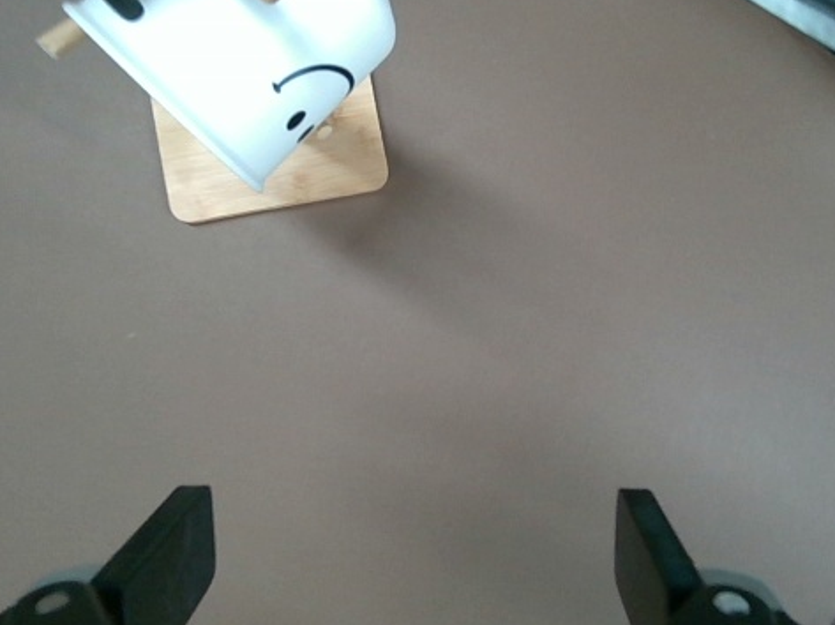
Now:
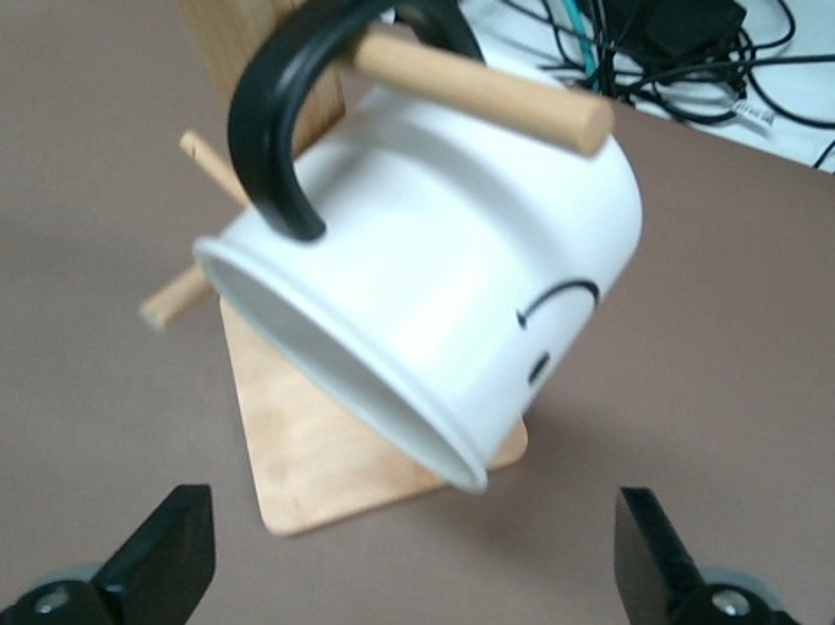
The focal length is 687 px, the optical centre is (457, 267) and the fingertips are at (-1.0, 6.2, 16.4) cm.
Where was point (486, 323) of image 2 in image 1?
[252, 88]
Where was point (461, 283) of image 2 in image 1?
[234, 59]
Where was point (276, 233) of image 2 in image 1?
[110, 9]
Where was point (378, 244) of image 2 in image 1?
[178, 27]
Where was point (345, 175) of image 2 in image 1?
out of view
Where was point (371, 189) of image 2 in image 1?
out of view
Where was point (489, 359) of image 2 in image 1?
[252, 112]
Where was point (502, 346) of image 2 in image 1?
[265, 105]
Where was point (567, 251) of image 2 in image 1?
[314, 45]
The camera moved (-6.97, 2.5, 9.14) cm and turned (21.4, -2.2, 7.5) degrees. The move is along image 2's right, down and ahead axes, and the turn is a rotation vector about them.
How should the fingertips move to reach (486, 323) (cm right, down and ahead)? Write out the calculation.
Same point in image 1: (252, 88)
Lens distortion: small
Corrected for the turn = (252, 88) rotated by (-21.4, 2.2, -7.5) degrees = (280, 374)
Shift in x = 280 − 486 = -206 px
Pixels from centre = 280 − 457 = -177 px
Depth = (focal length × move right − pixels from centre × move ahead) ÷ shift = (687 × (-6.97) − (-177) × 9.14) ÷ (-206) = (-4788.39 − (-1617.78)) ÷ (-206) = -3170.61 ÷ (-206) = 15.4 cm
Right of the camera = (x − centre x) × depth ÷ focal length = (486 − 457) × 15.4 ÷ 687 = 0.7 cm
Down from the camera = (y − centre y) × depth ÷ focal length = (323 − 267) × 15.4 ÷ 687 = 1.3 cm
Offset = (right, down, depth) − fingertips = (0.7, 1.3, 15.4) − (-1.0, 6.2, 16.4) = (1.7, -4.9, -1.0) cm
Would the fingertips close on that exact spot? no
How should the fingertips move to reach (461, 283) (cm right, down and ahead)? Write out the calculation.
Same point in image 1: (234, 59)
Lens distortion: small
Corrected for the turn = (234, 59) rotated by (-21.4, 2.2, -7.5) degrees = (262, 350)
Shift in x = 262 − 461 = -199 px
Pixels from centre = 262 − 457 = -195 px
Depth = (focal length × move right − pixels from centre × move ahead) ÷ shift = (687 × (-6.97) − (-195) × 9.14) ÷ (-199) = (-4788.39 − (-1782.3)) ÷ (-199) = -3006.09 ÷ (-199) = 15.1 cm
Right of the camera = (x − centre x) × depth ÷ focal length = (461 − 457) × 15.1 ÷ 687 = 0.1 cm
Down from the camera = (y − centre y) × depth ÷ focal length = (283 − 267) × 15.1 ÷ 687 = 0.4 cm
Offset = (right, down, depth) − fingertips = (0.1, 0.4, 15.1) − (-1.0, 6.2, 16.4) = (1.1, -5.8, -1.3) cm
Would the fingertips close on that exact spot? no
